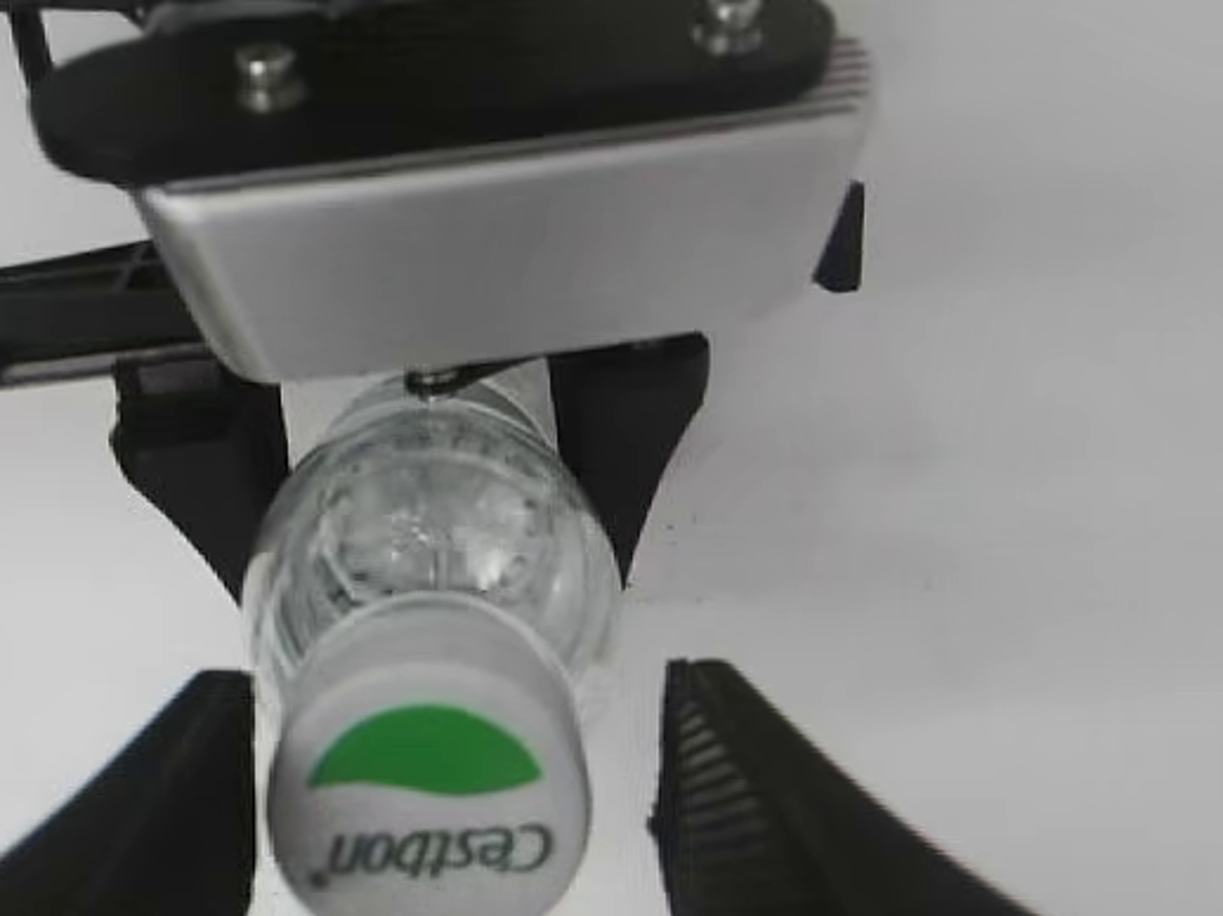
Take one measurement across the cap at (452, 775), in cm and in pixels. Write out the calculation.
True size ≈ 3.0 cm
Endpoints: (270, 775), (586, 775)
Size in the image = 586 − 270 = 316 px
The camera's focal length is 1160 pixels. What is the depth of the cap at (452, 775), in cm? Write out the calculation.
Distance = focal length × true size / size in the image = 1160 × 3.0 / 316 = 11.0 cm
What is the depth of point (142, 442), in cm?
18.7
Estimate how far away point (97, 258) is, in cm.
19.8
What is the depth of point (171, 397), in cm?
19.5
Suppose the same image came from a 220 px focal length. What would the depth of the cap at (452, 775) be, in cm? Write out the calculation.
Distance = focal length × true size / size in the image = 220 × 3.0 / 316 = 2.1 cm
